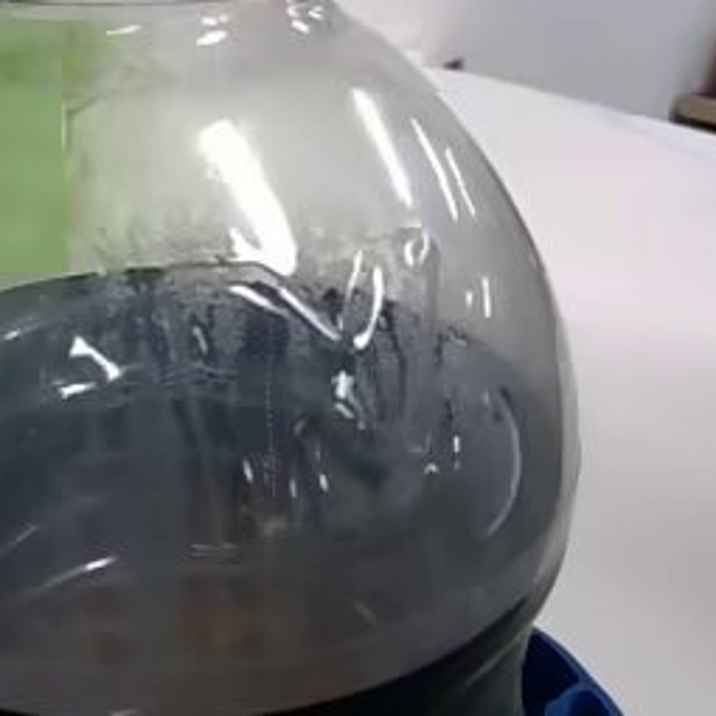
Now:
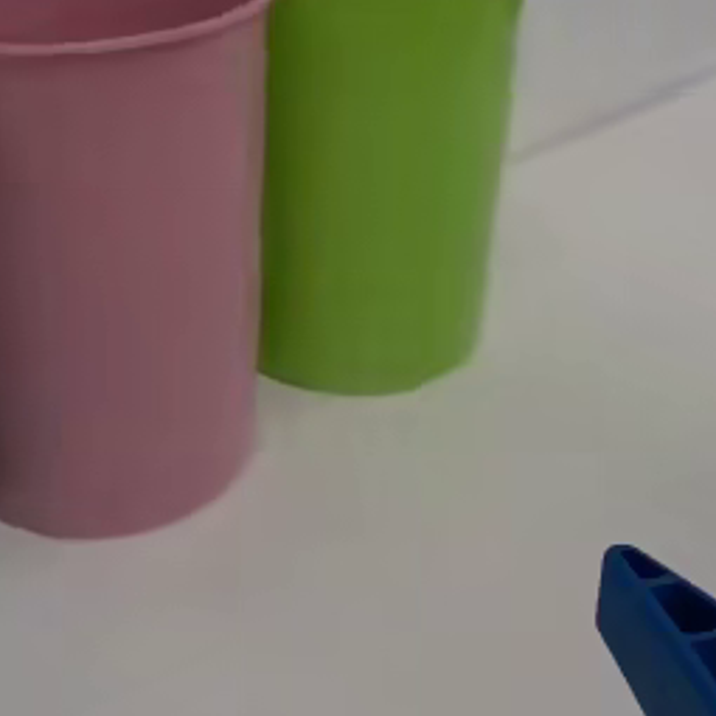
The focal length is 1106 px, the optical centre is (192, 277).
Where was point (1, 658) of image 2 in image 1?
out of view
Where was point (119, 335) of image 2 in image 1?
out of view
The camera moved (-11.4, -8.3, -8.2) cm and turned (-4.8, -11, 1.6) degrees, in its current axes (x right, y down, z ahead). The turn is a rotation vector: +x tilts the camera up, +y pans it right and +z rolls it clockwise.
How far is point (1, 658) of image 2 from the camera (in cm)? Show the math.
In image 1: out of view, so can't triangulate
Depth ≈ 42.5 cm
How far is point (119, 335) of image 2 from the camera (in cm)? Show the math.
In image 1: out of view, so can't triangulate
Depth ≈ 43.4 cm
